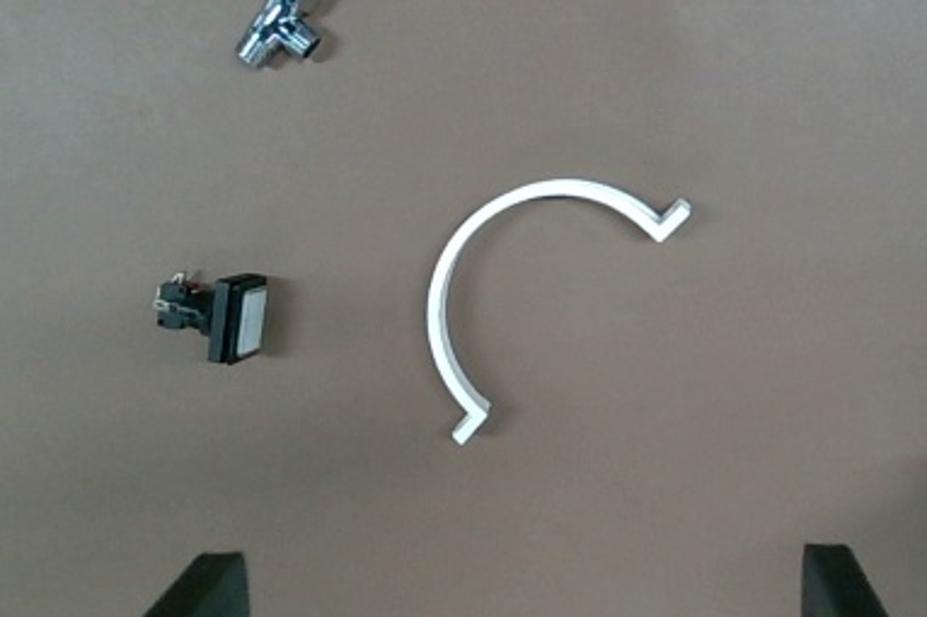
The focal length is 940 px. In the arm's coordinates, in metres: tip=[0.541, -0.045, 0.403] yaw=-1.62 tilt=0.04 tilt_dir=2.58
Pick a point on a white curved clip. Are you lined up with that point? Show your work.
White curved clip: at (557, 189)
Spot straight below the gripper: (584, 236)
Error right in the picture ≈ -0.014 m
Error up in the picture ≈ 0.029 m
Picture right, in the arm's axes = (cos(yaw), sin(yaw)) = (cos(-1.62), sin(-1.62)) = (-0.049, -0.999)
Picture up, in the arm's axes = (-sin(yaw), cos(yaw)) = (0.999, -0.049)
Move = error right × picture right + error up × picture up = -0.014 × (-0.049, -0.999) + 0.029 × (0.999, -0.049) = (0.030, 0.013) m
Goal = tip + move = (0.541, -0.045) + (0.030, 0.013) = (0.571, -0.032) m
Distance to move = √(0.030² + 0.013²) = 0.033 m
Lined up (within 0.02 m)? 0.033 ≥ 0.02, so no
